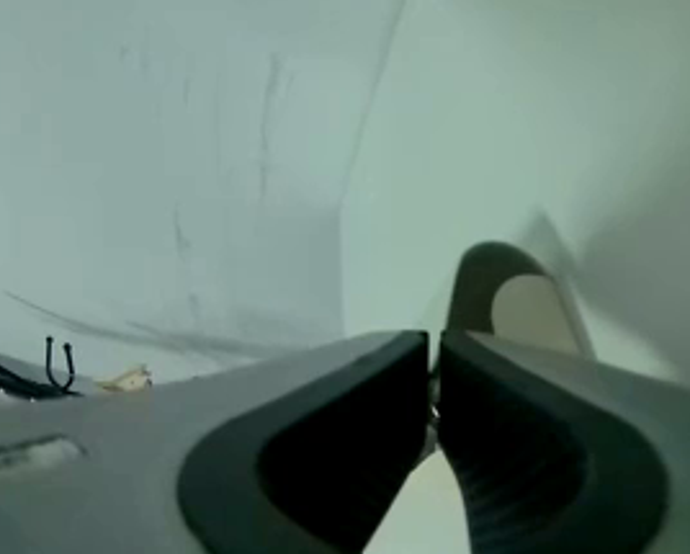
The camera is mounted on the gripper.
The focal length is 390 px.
shallower of the spot at pixel (269,32) and the spot at pixel (531,117): The spot at pixel (531,117).
distance the spot at pixel (269,32) to the spot at pixel (531,117): 38.3 centimeters.
sensor-to-spot at pixel (171,287) distance: 93.4 centimeters.
the spot at pixel (199,210) observed depth: 70.2 centimeters.
sensor-to-spot at pixel (269,145) distance: 57.5 centimeters.
